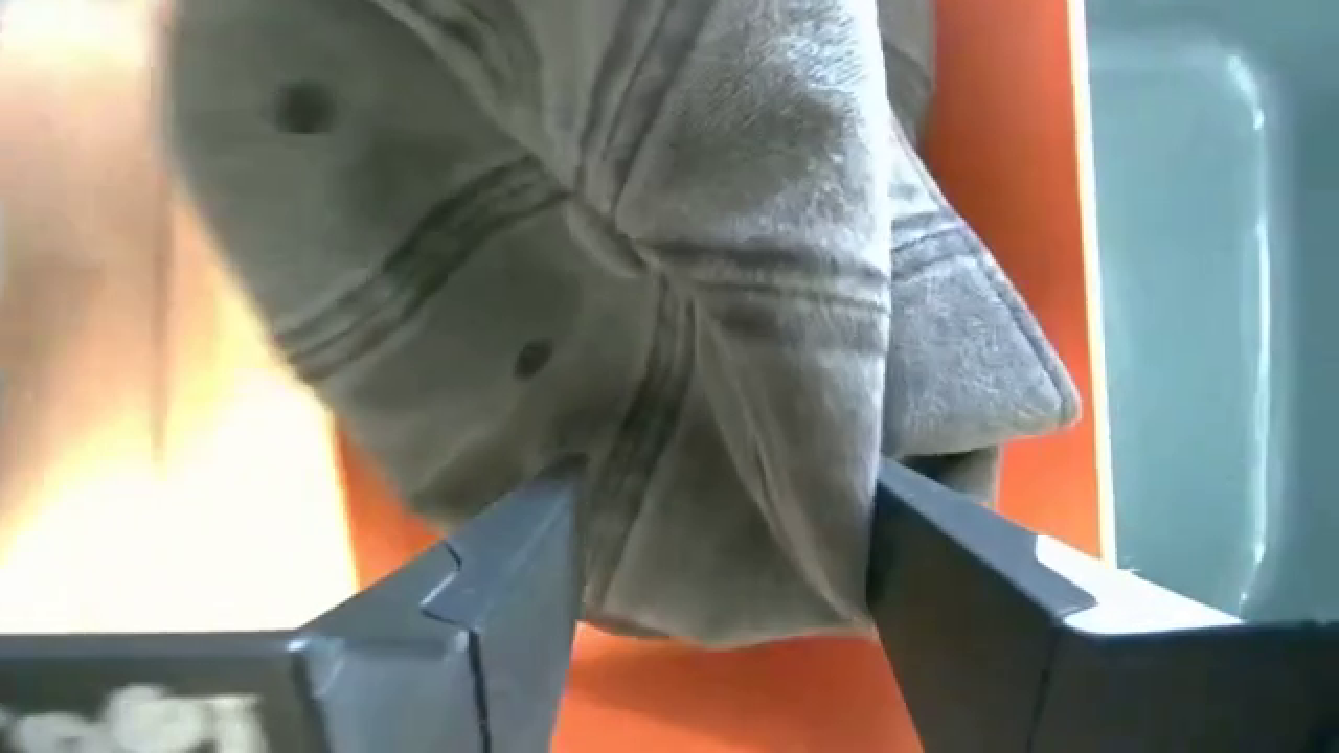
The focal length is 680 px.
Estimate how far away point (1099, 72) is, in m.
0.260
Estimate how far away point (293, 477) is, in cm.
25.1
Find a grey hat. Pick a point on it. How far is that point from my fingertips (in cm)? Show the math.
Where the fingertips would meet: at (734, 494), depth ~ 10.9 cm
Grey hat: at (630, 275), depth ~ 10.8 cm
Forward = object depth - fingertip depth = 10.8 - 10.9 = -0.1 cm
Right of the fingertips ~ -1.6 cm
Down from the fingertips ~ -3.5 cm
Distance = sqrt(forward**2 + right**2 + down**2) = sqrt((-0.1)**2 + (-1.6)**2 + (-3.5)**2) = 3.8 cm
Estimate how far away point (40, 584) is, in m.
0.246
